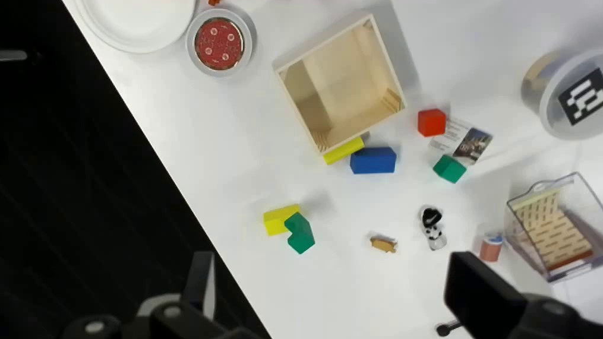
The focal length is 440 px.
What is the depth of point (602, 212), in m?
0.605
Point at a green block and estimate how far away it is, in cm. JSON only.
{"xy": [300, 241], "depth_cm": 63.0}
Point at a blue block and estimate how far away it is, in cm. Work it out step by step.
Pixel: (372, 161)
Edge pixels: (350, 161), (395, 159)
Size in the image = sqrt((395 - 350)^2 + (161 - 159)^2) = 45 px
Real size: about 6.5 cm
Depth = focal length * real size / size in the image = 440 * 6.5 / 45 = 63.6 cm
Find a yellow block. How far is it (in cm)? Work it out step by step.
Pixel: (353, 146)
Edge pixels: (325, 160), (362, 141)
Size in the image = sqrt((362 - 325)^2 + (160 - 141)^2) = 42 px
Real size: about 5.8 cm
Depth = focal length * real size / size in the image = 440 * 5.8 / 42 = 60.8 cm
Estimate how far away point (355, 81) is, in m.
0.604
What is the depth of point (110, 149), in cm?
140.6
